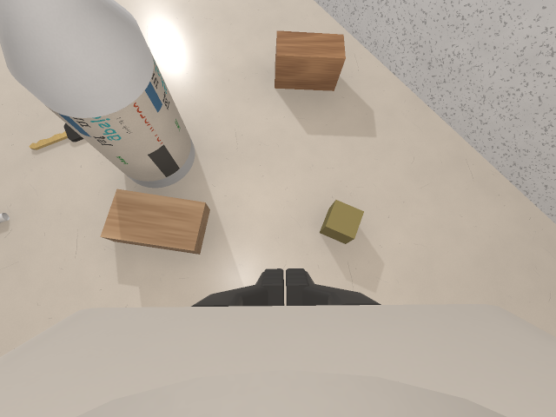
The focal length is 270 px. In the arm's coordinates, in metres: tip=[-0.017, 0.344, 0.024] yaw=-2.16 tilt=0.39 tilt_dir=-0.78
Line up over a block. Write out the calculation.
Block: at (341, 221)
Where the gripper would land: (276, 290)
Offset right in the image ~ 0.050 m
Offset up in the image ~ 0.050 m
Image right, in the arm's axes = (cos(yaw), sin(yaw)) = (cos(-2.16), sin(-2.16)) = (-0.556, -0.831)
Image up, in the arm's axes = (-sin(yaw), cos(yaw)) = (0.831, -0.556)
Move = offset right * image right + offset up * image up = 0.050 * (-0.556, -0.831) + 0.050 * (0.831, -0.556) = (0.014, -0.069) m
New position = tip + move = (-0.017, 0.344) + (0.014, -0.069) = (-0.003, 0.275) m
Distance to move = sqrt(0.014**2 + (-0.069)**2) = 0.070 m
Lined up to begin with (within 0.02 m)? 0.070 >= 0.02, so no
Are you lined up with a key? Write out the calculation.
Key: at (57, 138)
Where the gripper would land: (276, 290)
Offset right in the image ~ -0.192 m
Offset up in the image ~ 0.128 m
Image right, in the arm's axes = (cos(yaw), sin(yaw)) = (cos(-2.16), sin(-2.16)) = (-0.556, -0.831)
Image up, in the arm's axes = (-sin(yaw), cos(yaw)) = (0.831, -0.556)
Move = offset right * image right + offset up * image up = -0.192 * (-0.556, -0.831) + 0.128 * (0.831, -0.556) = (0.213, 0.088) m
New position = tip + move = (-0.017, 0.344) + (0.213, 0.088) = (0.196, 0.432) m
Distance to move = sqrt(0.213**2 + 0.088**2) = 0.230 m
Lined up (within 0.02 m)? 0.230 >= 0.02, so no
